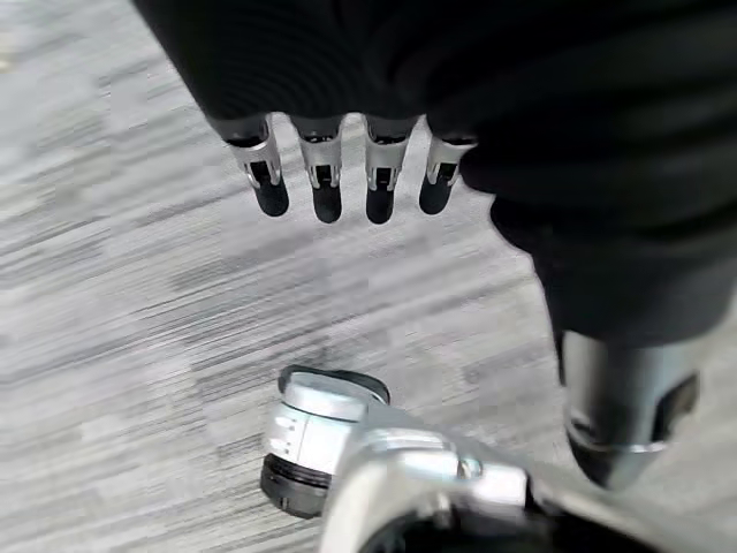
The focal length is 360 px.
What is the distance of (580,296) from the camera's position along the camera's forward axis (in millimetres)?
63

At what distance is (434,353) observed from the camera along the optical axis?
1.976ft

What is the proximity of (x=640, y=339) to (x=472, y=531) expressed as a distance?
9.4cm

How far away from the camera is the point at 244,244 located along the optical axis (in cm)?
62.4

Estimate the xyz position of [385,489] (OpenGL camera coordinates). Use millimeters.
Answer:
(4, -76, -144)

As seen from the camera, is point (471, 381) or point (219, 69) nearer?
point (219, 69)

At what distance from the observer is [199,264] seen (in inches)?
24.63

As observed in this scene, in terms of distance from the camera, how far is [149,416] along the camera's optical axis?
60.7cm

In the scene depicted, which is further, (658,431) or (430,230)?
(430,230)

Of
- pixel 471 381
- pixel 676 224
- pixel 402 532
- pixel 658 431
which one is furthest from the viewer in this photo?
pixel 471 381

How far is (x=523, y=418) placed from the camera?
1.931 ft

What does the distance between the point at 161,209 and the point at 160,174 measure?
0.210 feet

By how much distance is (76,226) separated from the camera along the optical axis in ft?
2.118

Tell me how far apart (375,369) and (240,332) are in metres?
0.240

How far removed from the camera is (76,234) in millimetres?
644

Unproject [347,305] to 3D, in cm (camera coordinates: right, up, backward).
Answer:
(-4.9, -1.5, -61.0)

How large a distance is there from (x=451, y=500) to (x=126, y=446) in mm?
676

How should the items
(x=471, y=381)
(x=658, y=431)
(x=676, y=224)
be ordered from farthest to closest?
(x=471, y=381) > (x=658, y=431) > (x=676, y=224)

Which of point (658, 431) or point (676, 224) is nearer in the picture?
point (676, 224)

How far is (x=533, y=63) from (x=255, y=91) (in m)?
0.047

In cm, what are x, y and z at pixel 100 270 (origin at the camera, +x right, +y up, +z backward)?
(-48.4, 4.8, -63.5)

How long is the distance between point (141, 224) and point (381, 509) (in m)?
0.685

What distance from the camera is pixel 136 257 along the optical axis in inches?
24.93
